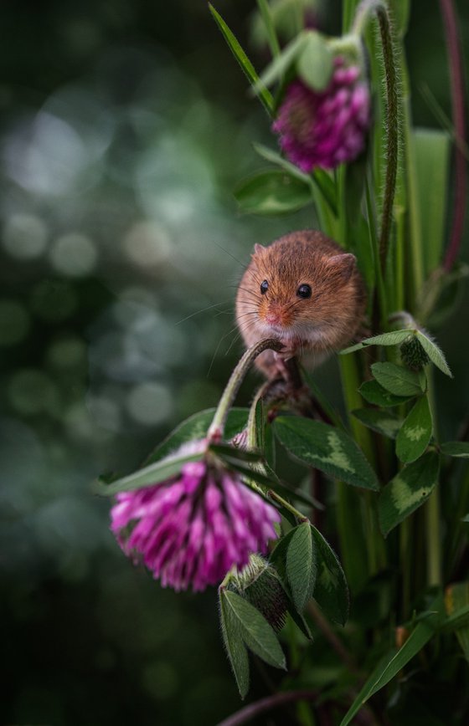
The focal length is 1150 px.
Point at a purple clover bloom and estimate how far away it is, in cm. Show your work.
Position in the image: (194, 524)
Edges: (112, 531), (280, 518)
Span in pixels = sqrt((280 - 112)**2 + (531 - 518)**2) = 169 px
Physical span ~ 3.1 cm
Depth = focal length * physical span / span in pixels = 1150 * 3.1 / 169 = 21.1 cm
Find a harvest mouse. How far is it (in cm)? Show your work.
Position in the image: (300, 299)
Edges: (265, 373), (330, 239)
Span in pixels = sqrt((330 - 265)**2 + (373 - 239)**2) = 149 px
Physical span ~ 3.5 cm
Depth = focal length * physical span / span in pixels = 1150 * 3.5 / 149 = 27.0 cm
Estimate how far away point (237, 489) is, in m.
0.215
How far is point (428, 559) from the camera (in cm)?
29.4
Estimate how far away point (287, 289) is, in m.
0.265
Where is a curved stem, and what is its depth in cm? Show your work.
Position in the image: (236, 385)
Edges: (208, 437), (267, 338)
Span in pixels = sqrt((267 - 208)**2 + (437 - 338)**2) = 115 px
Physical span ~ 2.3 cm
Depth = focal length * physical span / span in pixels = 1150 * 2.3 / 115 = 23.0 cm
